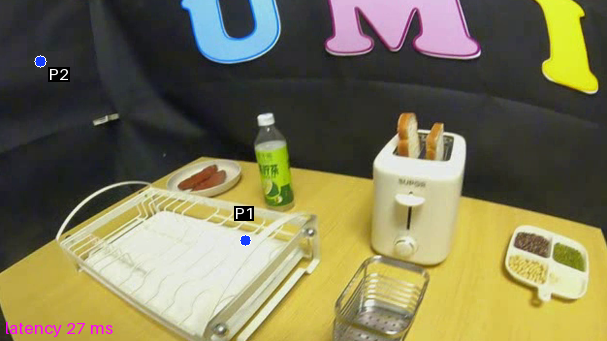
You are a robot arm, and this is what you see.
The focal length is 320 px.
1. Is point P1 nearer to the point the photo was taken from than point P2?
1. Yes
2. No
1.
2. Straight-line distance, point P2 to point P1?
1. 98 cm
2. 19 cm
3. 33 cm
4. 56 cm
1.
